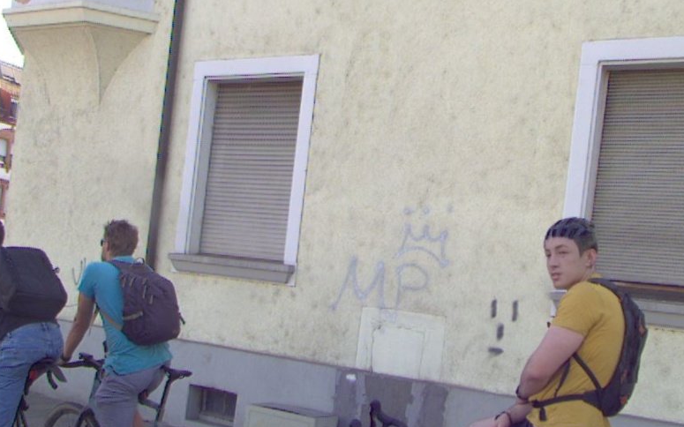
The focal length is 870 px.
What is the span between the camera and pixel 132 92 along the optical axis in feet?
31.4

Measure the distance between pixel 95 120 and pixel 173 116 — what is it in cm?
120

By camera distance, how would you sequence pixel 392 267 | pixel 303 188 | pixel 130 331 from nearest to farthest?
pixel 130 331
pixel 392 267
pixel 303 188

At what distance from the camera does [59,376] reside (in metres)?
4.37

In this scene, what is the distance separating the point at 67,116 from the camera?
398 inches

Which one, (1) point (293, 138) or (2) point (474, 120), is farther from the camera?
(1) point (293, 138)

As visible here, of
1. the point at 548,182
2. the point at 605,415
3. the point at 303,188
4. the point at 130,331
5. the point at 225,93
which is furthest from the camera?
the point at 225,93

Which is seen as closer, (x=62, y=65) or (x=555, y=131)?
(x=555, y=131)

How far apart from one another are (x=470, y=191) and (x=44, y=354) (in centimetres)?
403

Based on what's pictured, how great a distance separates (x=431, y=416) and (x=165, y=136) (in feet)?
13.1

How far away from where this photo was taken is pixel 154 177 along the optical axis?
9.20 meters

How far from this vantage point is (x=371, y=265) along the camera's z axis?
774cm

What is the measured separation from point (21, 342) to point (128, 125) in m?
5.53

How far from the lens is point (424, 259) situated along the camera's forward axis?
7.45 metres

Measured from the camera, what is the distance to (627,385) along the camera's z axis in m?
3.41

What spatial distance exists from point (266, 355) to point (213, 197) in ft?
5.80

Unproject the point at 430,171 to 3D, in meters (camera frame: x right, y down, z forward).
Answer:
(0.76, -0.34, 7.56)

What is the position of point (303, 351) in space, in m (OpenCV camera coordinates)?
(-0.35, 1.23, 7.96)

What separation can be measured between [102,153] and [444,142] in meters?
4.13

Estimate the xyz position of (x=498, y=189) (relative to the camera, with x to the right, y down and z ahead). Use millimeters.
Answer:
(1280, -188, 7199)

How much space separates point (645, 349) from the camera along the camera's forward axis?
3459 mm

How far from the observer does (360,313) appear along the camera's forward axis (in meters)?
7.73

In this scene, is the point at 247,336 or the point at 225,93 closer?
the point at 247,336
